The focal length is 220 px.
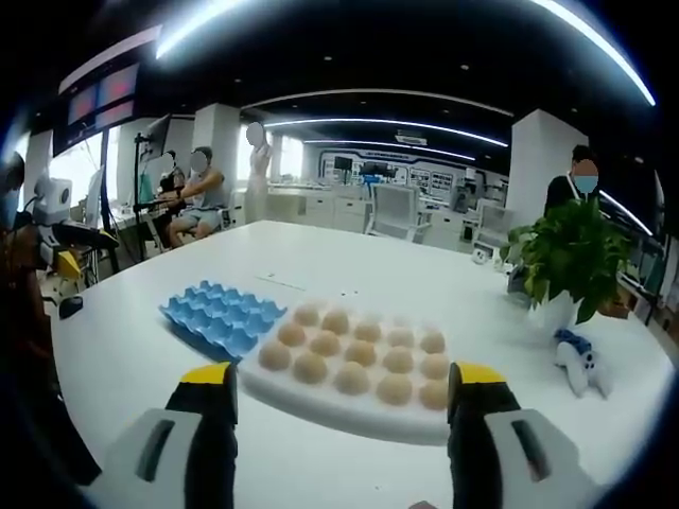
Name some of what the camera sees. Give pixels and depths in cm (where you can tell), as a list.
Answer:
- white tray (350,416): 20.8 cm
- potted plant (568,255)
- blue egg tray (221,316): 32.5 cm

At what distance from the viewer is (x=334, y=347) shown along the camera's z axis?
0.980ft

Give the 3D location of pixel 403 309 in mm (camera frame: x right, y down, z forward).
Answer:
(136, 106, 477)

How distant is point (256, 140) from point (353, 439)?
8.670 feet

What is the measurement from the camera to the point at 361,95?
3.374 m

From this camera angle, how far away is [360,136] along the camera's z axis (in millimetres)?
5750

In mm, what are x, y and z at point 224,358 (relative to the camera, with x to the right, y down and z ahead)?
(-182, 150, 285)

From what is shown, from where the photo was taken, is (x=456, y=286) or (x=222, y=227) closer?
(x=456, y=286)

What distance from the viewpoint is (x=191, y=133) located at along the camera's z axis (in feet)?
11.872

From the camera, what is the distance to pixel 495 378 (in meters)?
0.076

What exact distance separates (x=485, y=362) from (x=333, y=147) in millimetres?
6676

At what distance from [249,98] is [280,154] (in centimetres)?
251.6

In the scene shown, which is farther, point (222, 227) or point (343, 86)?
point (343, 86)

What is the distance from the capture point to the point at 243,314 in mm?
361

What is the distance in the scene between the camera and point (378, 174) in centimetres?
551.7

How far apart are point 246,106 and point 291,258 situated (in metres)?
4.722

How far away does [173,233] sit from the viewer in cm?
180.7

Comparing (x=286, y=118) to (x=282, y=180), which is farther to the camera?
(x=282, y=180)
